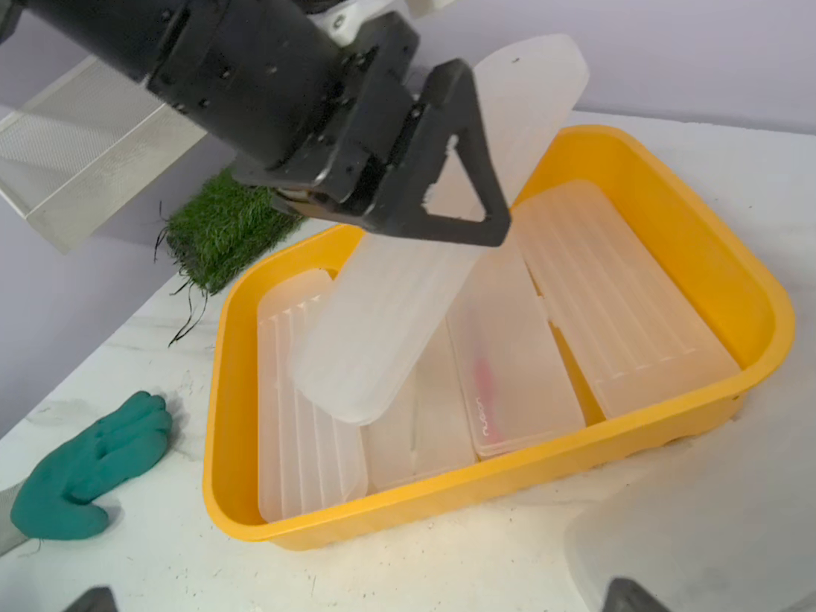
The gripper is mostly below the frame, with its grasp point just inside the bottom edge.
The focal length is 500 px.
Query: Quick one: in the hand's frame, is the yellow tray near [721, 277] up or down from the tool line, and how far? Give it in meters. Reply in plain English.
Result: Go 0.022m down.
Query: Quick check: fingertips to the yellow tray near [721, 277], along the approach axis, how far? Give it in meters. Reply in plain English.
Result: 0.219m forward.
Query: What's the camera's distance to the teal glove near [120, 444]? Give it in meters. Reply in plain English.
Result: 0.470m from the camera.
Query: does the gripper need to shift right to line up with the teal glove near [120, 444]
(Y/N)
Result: N
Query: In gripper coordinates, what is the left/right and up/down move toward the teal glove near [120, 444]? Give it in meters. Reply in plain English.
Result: It's 0.221m left and 0.216m down in the gripper's frame.
